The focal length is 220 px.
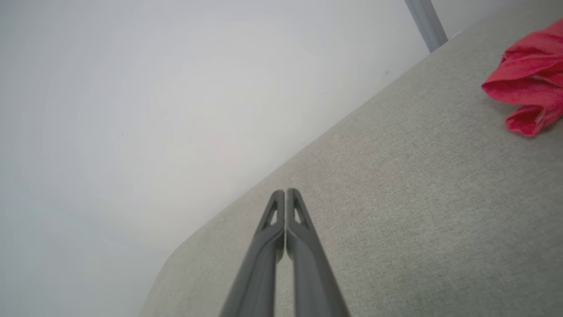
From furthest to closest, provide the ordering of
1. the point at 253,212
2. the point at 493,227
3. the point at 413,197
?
the point at 253,212
the point at 413,197
the point at 493,227

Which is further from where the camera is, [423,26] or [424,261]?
[423,26]

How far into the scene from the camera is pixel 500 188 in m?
0.155

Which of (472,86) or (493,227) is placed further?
(472,86)

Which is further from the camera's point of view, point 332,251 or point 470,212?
point 332,251

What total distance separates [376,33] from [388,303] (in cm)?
49.2

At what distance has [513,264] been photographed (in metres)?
0.129

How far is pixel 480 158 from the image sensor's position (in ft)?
0.582

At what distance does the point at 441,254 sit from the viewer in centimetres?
16.0

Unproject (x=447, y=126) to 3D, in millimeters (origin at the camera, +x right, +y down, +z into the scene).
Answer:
(175, -33, 221)

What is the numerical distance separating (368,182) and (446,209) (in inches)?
3.34

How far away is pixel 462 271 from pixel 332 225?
12.5cm

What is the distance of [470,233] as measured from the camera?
15.4cm

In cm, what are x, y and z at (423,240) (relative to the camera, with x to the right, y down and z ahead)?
(11.8, 6.9, 17.5)

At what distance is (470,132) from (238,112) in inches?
15.53

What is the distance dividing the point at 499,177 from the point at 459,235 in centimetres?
5.5

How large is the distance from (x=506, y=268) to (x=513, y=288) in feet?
0.040

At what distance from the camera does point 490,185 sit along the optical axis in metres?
0.162

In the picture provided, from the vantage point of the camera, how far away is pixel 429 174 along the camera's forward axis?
203 millimetres

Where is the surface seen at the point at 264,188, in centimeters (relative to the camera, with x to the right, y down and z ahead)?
(-3.5, 6.5, 45.2)

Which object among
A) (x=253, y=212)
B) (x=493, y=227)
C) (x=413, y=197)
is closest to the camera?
(x=493, y=227)

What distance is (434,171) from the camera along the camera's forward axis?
7.94 inches

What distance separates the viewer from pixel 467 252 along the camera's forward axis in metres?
0.150
